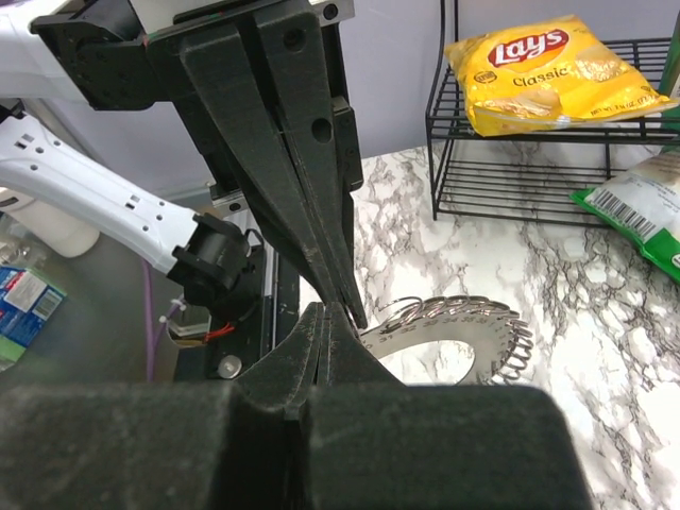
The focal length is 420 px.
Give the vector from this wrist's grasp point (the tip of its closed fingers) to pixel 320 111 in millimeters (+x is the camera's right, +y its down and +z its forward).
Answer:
(-2, -75, 8)

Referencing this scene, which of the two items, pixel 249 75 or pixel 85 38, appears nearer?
pixel 249 75

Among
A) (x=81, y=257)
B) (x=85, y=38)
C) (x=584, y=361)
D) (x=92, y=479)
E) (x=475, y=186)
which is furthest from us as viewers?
(x=81, y=257)

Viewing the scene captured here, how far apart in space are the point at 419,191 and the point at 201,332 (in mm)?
368

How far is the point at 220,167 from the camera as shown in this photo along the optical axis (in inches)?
7.81

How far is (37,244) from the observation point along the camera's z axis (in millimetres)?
698

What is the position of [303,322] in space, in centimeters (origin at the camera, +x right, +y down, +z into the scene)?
(-1.2, 1.9, 12.2)

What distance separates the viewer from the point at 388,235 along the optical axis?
0.586 meters

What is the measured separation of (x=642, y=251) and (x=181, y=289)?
0.587m

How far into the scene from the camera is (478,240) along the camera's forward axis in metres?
0.547

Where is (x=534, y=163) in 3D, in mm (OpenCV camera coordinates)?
(277, -136, 598)

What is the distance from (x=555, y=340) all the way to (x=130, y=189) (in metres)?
0.477

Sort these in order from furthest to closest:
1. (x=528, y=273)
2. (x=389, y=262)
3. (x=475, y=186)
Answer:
(x=475, y=186)
(x=389, y=262)
(x=528, y=273)

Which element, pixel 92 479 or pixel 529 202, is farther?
pixel 529 202

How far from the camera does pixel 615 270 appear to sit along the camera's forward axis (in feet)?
1.572

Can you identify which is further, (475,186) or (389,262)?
(475,186)

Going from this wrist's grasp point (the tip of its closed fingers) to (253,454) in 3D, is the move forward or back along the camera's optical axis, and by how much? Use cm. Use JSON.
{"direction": "back", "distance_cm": 10.1}

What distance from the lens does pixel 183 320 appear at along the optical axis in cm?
57.6

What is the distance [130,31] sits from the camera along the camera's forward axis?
0.235 m

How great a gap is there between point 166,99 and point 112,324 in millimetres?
460

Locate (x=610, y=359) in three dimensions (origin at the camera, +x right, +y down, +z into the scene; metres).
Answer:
(0.274, 0.105, 0.422)

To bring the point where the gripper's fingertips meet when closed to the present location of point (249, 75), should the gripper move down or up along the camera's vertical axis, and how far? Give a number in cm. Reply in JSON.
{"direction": "up", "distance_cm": 8.3}

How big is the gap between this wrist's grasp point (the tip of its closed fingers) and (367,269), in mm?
412

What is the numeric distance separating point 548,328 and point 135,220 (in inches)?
17.85

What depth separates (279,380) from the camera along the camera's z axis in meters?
0.081

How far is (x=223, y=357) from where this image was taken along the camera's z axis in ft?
1.705

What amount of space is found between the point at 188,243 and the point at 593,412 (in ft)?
1.450
